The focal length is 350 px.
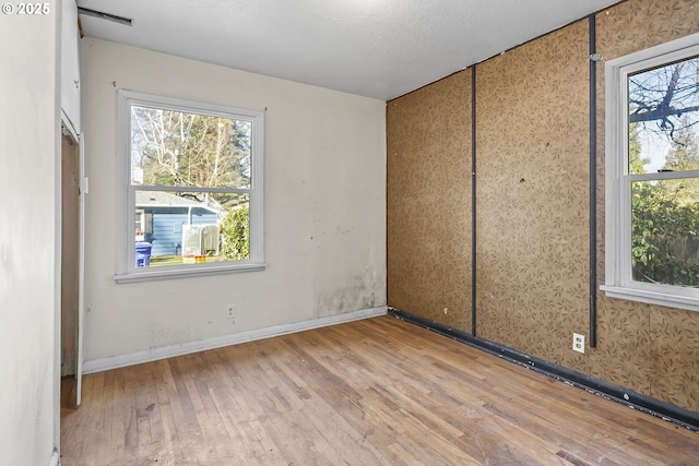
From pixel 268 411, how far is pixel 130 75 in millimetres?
2950

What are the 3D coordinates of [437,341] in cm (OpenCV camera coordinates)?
(89, 110, 360)

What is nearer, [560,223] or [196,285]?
[560,223]

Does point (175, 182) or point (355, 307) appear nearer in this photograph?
point (175, 182)

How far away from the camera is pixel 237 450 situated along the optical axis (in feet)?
6.37

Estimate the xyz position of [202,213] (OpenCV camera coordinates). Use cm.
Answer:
(-143, -19, 344)

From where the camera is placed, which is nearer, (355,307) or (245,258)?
(245,258)

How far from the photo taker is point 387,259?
4617 millimetres

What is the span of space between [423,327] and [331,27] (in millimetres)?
3098

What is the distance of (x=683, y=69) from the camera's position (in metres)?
2.23

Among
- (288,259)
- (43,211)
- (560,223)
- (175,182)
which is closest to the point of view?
(43,211)

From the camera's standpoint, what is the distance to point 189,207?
3.37 metres

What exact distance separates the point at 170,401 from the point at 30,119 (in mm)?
1981

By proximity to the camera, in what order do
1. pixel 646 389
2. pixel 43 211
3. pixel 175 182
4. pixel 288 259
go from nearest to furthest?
pixel 43 211 → pixel 646 389 → pixel 175 182 → pixel 288 259

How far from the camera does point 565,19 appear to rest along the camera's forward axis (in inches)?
103

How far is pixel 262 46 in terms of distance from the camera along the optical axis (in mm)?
3043

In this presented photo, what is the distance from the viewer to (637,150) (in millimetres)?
2426

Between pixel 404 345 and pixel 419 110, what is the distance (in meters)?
2.59

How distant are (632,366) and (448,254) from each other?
1.75 meters

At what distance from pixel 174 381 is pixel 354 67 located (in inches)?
126

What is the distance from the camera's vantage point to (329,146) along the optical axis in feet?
13.6

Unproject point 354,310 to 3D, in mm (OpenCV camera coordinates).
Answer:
(60, 954, 4359)

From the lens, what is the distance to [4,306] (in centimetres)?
99
